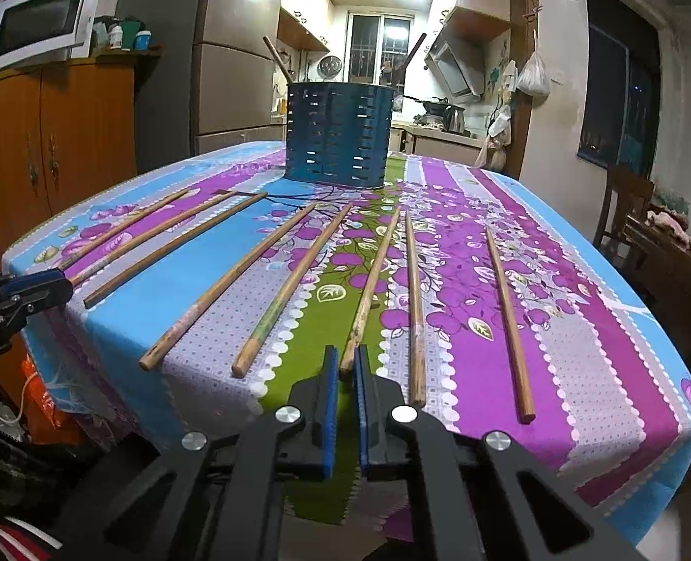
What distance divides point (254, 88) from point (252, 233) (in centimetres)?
120.6

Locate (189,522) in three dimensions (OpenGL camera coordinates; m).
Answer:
(-0.034, -0.052, -0.043)

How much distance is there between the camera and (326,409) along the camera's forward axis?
8.4 centimetres

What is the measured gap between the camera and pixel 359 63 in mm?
2969

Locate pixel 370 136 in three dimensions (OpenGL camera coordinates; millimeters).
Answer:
(32, 183, -350)

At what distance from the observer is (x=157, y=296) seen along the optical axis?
6.38 inches

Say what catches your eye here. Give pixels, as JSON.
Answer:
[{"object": "microwave", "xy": [39, 22]}, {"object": "orange wooden cabinet", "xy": [49, 142]}]

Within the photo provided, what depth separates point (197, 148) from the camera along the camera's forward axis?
89.4 centimetres

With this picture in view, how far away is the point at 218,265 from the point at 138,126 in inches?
45.24

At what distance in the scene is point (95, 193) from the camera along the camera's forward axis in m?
0.702

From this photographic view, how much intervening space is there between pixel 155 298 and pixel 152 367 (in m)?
0.060

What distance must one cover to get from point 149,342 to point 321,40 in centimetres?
338.9

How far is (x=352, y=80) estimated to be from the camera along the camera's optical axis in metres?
3.097

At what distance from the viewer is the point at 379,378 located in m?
0.101

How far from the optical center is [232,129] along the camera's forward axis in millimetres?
1041

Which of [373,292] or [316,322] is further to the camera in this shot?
[373,292]

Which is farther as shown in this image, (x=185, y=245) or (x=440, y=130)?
(x=440, y=130)
